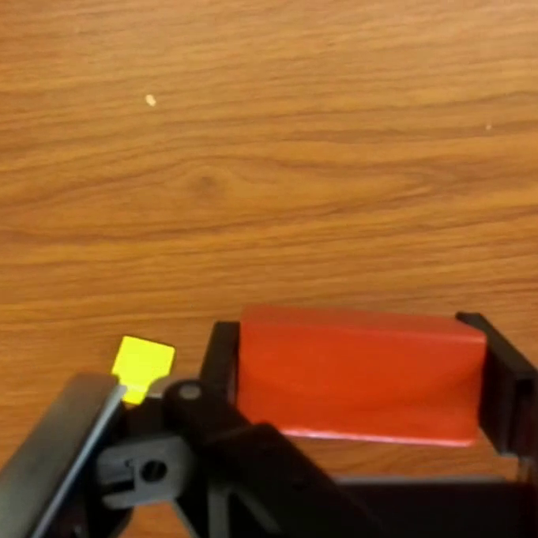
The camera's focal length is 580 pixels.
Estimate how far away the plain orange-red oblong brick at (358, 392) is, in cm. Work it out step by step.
True size: about 3.3 cm
Opposite edges: (356, 440), (364, 311)
Size in pixels = sqrt((364 - 356)^2 + (440 - 311)^2) = 129 px
Depth = focal length * true size / size in pixels = 580 * 3.3 / 129 = 14.8 cm
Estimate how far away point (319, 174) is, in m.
0.303
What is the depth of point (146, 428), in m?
0.115
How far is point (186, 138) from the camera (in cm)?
30.2
